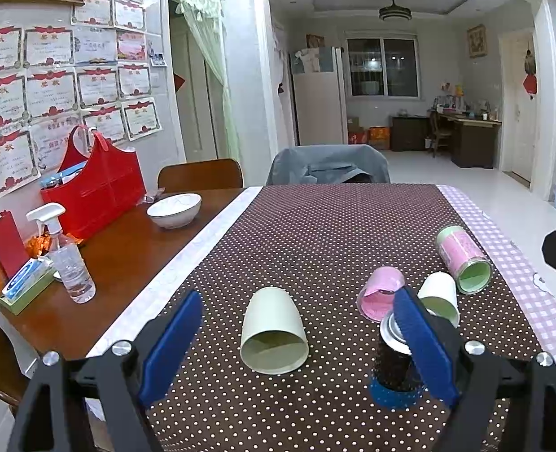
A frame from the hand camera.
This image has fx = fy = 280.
1. Estimate depth: the spot at pixel (x=239, y=244). Use a full sentence.
The distance between the lens and the spot at pixel (x=239, y=244) is 620 mm.
2. Estimate how far from the lens the spot at pixel (x=500, y=250) is. Use a full sentence.
Relative to the camera, the spot at pixel (x=500, y=250) sits at a depth of 440 mm.
3. How much distance lies between the spot at pixel (x=239, y=244) and the spot at pixel (x=500, y=250), point to point? Use a full sentence.
Going straight from the spot at pixel (x=239, y=244) to the spot at pixel (x=500, y=250) covers 581 mm.
4. What distance is the spot at pixel (x=345, y=76) from the camera at? Use a full sentence.
The spot at pixel (x=345, y=76) appears at a camera distance of 4422 mm.
5. What depth would a depth sensor at the camera report for the spot at pixel (x=172, y=273)? Use a full sentence.
Judging by eye, the spot at pixel (x=172, y=273) is 540 mm from the camera.
